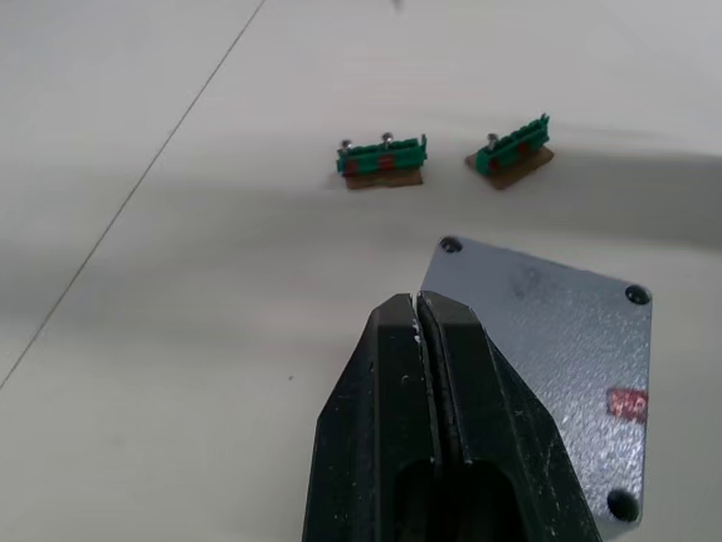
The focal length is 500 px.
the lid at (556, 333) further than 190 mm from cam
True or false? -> false
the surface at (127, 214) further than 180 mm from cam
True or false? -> true
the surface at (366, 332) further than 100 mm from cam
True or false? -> false
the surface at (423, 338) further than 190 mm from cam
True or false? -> false
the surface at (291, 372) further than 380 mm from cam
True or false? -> false
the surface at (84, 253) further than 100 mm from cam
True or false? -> true
